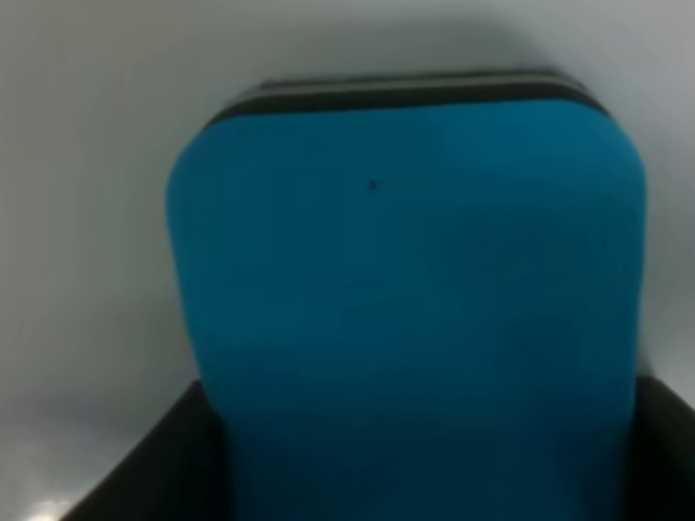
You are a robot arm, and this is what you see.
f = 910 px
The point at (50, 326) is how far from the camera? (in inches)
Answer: 5.5 inches from the camera.
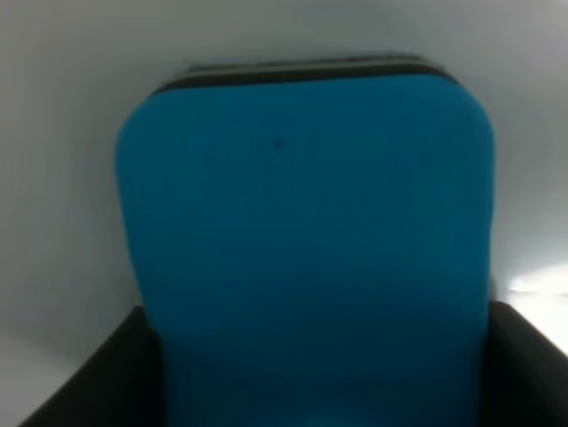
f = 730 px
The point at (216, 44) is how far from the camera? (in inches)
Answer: 4.7 inches from the camera.
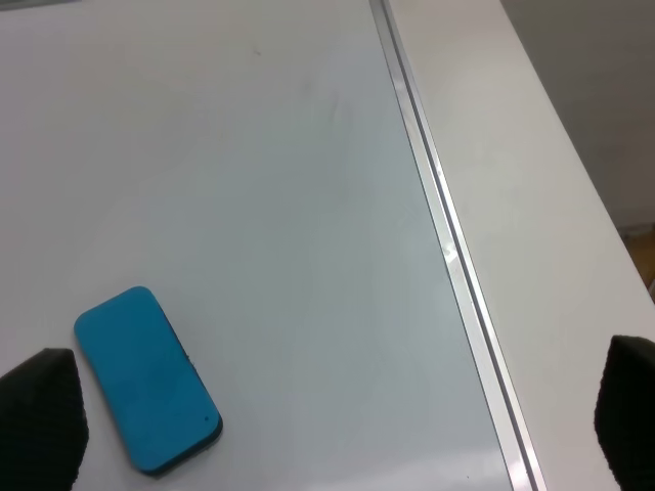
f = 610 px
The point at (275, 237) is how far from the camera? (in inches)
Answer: 18.0 inches from the camera.
